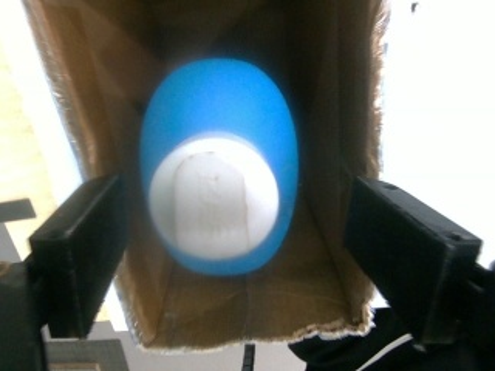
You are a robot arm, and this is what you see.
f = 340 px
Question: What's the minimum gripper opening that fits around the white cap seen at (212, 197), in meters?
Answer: 0.033 meters.

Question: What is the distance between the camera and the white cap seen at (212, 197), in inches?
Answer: 3.2 inches.

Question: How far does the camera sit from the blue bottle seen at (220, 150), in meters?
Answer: 0.079 meters.

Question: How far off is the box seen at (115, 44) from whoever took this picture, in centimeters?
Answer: 15.0 centimeters.

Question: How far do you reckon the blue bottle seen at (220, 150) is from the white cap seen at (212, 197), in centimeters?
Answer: 1.1 centimeters.

